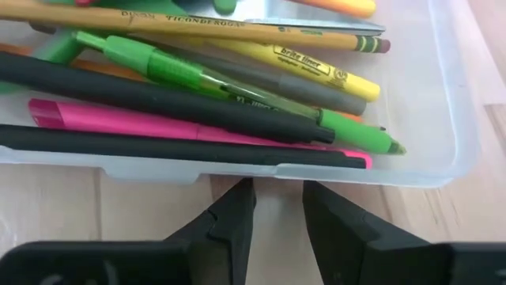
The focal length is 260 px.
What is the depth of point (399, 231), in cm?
6.3
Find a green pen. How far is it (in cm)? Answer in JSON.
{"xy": [164, 68], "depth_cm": 9.2}
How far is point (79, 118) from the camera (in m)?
0.088
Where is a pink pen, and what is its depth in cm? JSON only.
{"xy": [55, 115], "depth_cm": 8.7}
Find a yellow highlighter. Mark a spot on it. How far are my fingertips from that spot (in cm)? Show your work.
Where the fingertips would meet: at (278, 188), depth ~ 10.9 cm
Yellow highlighter: at (280, 56), depth ~ 10.6 cm
Ahead = object depth - fingertip depth = 10.6 - 10.9 = -0.3 cm
Right of the fingertips ~ 0.0 cm
Down from the fingertips ~ -5.5 cm
Straight-line distance = sqrt(ahead**2 + right**2 + down**2) = sqrt((-0.3)**2 + 0.0**2 + (-5.5)**2) = 5.5 cm
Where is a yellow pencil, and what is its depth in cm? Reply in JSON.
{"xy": [96, 18], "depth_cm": 9.2}
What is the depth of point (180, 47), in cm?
10.5
